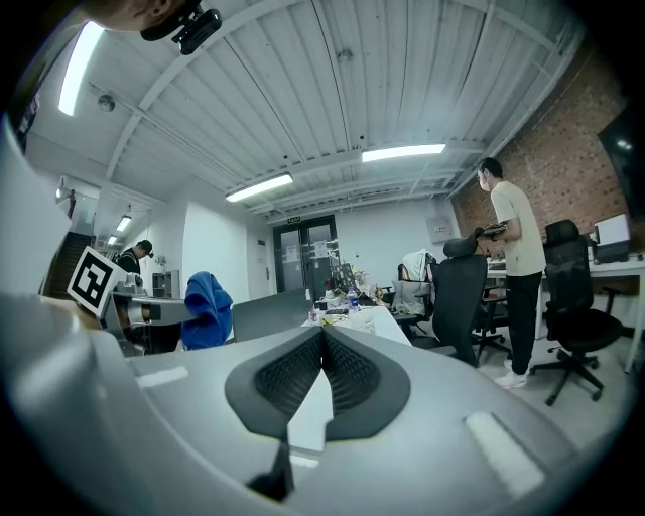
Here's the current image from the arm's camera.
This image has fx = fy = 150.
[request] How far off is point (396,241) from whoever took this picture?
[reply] Somewhere near 355.9cm.
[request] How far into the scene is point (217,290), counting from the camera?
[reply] Depth: 22.6cm.
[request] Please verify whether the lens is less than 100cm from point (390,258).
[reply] No
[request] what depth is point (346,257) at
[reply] Maybe 385.8cm.
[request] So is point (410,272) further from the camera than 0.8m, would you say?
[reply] Yes
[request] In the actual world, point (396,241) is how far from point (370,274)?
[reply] Around 105.4cm.
